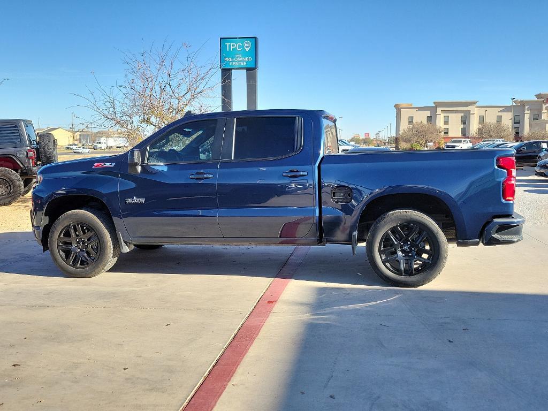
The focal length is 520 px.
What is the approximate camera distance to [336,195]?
5664 millimetres

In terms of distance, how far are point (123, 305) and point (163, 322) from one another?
76 centimetres

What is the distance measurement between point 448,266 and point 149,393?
453 cm

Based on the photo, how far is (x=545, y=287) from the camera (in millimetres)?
5602

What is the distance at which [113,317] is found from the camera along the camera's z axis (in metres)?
4.84

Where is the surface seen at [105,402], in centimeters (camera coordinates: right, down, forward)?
(-105, 123, 324)

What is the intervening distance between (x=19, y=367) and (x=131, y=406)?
1.13 metres

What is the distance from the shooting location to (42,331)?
4.48 m

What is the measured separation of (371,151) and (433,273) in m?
1.54

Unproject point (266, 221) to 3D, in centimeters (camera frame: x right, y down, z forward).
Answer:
(-9, 18, 582)

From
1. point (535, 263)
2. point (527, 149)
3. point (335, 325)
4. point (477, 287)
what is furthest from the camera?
point (527, 149)

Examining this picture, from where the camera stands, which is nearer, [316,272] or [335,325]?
[335,325]

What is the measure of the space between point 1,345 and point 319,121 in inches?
152

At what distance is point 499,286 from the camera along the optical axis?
5.68 metres

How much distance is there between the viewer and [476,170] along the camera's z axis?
17.8 ft

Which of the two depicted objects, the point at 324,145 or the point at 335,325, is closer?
the point at 335,325

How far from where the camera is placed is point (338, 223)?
18.7 ft

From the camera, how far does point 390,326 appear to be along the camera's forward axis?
14.6 feet

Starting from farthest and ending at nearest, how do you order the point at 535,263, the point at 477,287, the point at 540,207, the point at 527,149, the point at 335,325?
the point at 527,149
the point at 540,207
the point at 535,263
the point at 477,287
the point at 335,325

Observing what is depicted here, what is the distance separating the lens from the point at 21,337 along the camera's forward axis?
14.2ft

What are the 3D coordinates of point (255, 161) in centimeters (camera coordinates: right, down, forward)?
(-21, -50, 588)

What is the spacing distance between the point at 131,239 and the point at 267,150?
198 cm

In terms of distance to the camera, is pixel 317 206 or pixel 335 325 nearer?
pixel 335 325
